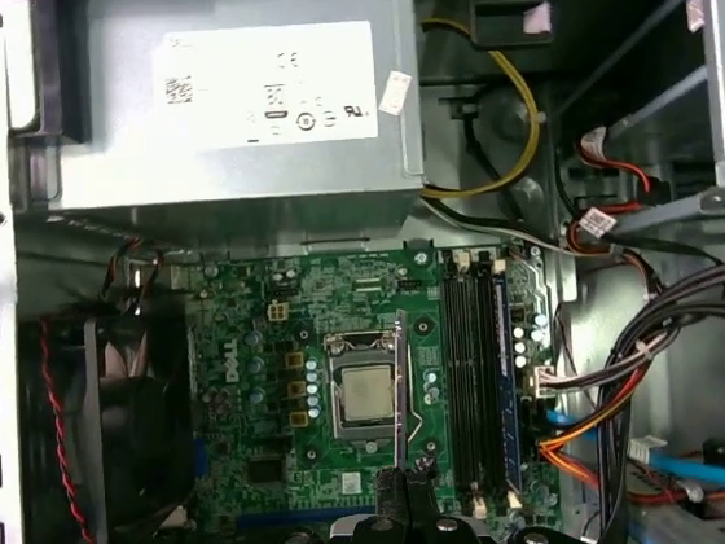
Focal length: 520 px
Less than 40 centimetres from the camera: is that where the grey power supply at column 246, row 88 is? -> yes
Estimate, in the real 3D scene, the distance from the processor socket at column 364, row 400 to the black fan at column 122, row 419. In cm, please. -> Approximately 14.9 centimetres.
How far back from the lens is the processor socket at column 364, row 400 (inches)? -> Roughly 12.3 inches.
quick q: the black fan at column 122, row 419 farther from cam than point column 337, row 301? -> no
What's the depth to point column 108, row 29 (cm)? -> 18.6 centimetres or so.
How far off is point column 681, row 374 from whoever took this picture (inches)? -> It's roughly 13.3 inches from the lens.
